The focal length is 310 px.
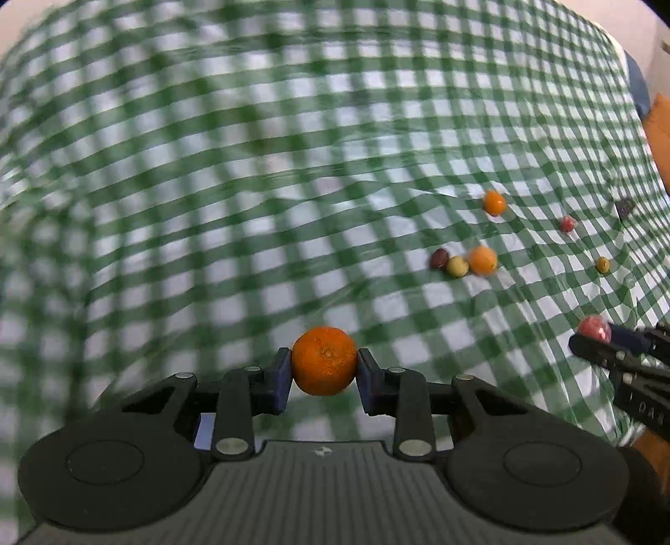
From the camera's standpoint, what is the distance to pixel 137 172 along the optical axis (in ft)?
1.284

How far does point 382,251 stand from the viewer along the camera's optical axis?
394 millimetres

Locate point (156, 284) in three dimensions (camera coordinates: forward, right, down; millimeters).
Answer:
(362, -218, 6)

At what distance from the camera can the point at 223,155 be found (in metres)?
0.428

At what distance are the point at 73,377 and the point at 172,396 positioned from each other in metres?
0.316

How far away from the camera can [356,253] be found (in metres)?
0.393

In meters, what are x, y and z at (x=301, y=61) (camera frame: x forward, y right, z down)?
(0.396, -0.037, -0.336)

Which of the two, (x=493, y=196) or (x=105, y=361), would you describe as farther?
(x=493, y=196)

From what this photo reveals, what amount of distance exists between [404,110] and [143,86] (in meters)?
0.426

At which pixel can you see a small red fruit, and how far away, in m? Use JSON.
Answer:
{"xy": [566, 224], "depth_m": 0.426}

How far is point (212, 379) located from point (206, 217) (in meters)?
0.245

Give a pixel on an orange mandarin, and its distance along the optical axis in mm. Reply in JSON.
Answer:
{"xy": [324, 360], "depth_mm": 135}

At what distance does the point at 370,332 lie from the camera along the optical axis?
329 mm

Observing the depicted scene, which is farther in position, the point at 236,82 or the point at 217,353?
the point at 236,82

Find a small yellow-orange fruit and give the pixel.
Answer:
(603, 264)

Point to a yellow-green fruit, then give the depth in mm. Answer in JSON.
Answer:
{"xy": [457, 266], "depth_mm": 366}

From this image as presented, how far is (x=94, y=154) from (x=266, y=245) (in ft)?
1.034

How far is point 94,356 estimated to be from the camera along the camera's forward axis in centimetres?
28.9

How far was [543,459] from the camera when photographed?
46 millimetres

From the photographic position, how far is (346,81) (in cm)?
42.9

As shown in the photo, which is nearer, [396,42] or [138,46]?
[138,46]
